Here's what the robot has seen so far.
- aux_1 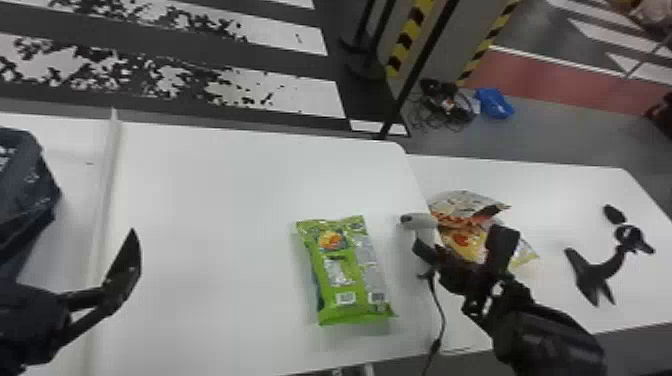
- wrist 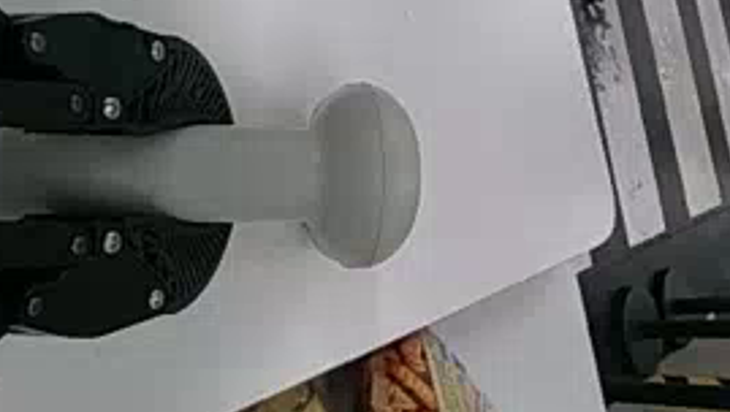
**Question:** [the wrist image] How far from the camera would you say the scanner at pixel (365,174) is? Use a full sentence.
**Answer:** The estimated depth of the scanner at pixel (365,174) from the camera is 21.1 cm.

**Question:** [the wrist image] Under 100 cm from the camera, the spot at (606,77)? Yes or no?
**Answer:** No

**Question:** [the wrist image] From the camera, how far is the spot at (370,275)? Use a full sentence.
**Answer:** Along the camera's viewing axis, the spot at (370,275) is 29.1 cm out.

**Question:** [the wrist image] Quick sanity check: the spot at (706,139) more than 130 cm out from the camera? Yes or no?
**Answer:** Yes

